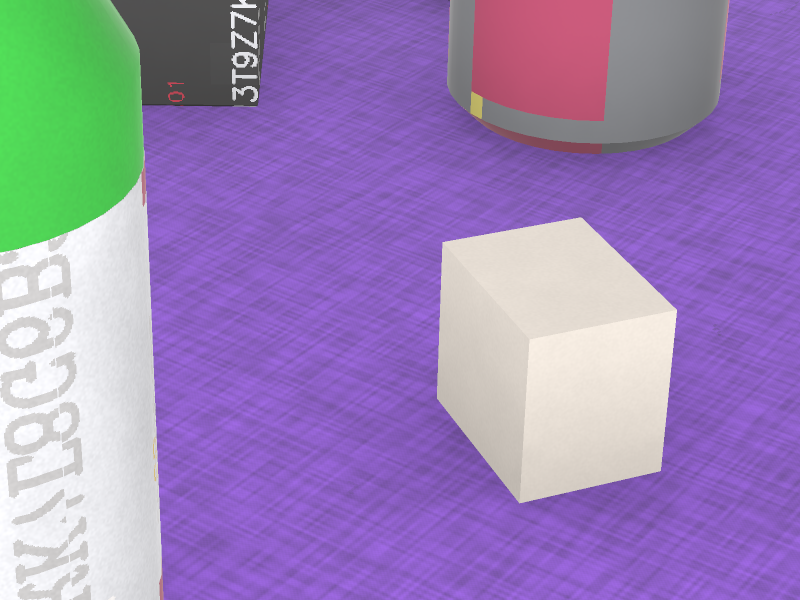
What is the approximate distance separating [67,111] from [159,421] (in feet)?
0.536

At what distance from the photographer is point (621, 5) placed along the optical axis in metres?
0.550

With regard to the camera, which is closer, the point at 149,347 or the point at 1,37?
the point at 1,37

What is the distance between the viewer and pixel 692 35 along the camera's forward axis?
56.4 centimetres

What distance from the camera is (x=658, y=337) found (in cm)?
42.8

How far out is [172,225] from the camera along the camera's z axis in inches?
21.10

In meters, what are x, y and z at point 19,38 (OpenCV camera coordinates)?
(-0.054, -0.037, 0.300)

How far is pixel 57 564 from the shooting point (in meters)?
0.337

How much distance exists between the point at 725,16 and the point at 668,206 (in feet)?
0.205

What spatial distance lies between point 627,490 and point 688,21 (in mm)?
168

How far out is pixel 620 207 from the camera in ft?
1.805

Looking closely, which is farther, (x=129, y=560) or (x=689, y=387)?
(x=689, y=387)

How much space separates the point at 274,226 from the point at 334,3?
151 millimetres

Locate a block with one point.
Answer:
(554, 357)

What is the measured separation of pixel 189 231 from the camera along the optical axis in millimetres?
533

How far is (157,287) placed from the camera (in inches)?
20.02

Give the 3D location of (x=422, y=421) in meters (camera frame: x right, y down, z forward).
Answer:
(0.005, 0.026, 0.460)

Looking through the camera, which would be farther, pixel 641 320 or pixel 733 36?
pixel 733 36
